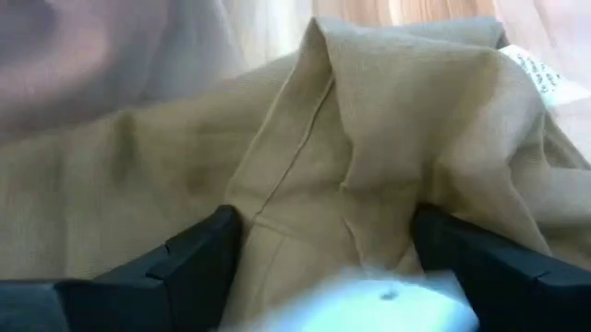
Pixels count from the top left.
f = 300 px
[request] Find the offset of the tan towel at column 370, row 166 from the fingertip point, expressed in the gripper frame. (in centimeters) Number only. Positive means left and up and forward.
[reply] (-1.3, +2.4, -0.8)
